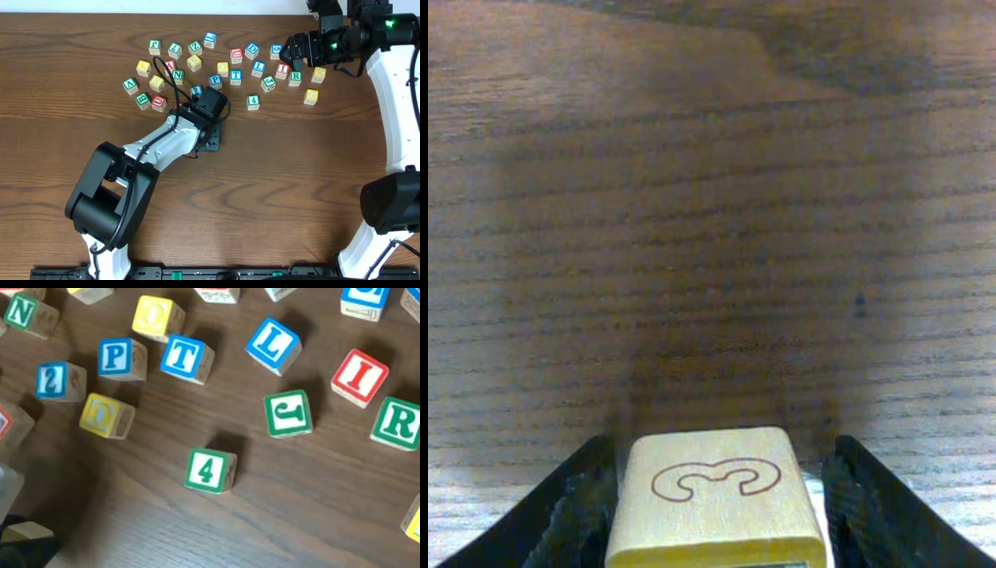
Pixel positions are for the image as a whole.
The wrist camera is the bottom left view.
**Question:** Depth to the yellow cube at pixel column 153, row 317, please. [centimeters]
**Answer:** Roughly 34.0 centimeters from the viewpoint.

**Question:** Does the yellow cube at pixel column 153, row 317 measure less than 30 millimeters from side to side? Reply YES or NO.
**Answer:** NO

